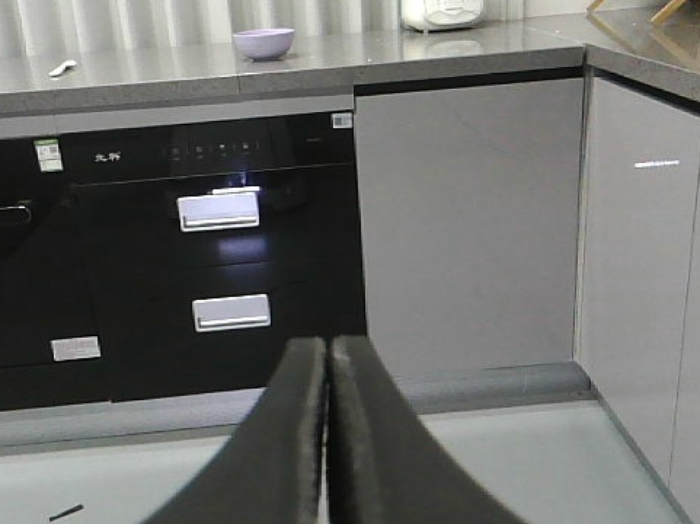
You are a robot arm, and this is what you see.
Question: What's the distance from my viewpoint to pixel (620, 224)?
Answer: The z-distance from the camera to pixel (620, 224) is 1.37 m.

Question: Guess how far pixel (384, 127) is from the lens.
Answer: Pixel (384, 127) appears at a camera distance of 1.46 m.

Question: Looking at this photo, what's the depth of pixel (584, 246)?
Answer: The image puts pixel (584, 246) at a depth of 1.57 m.

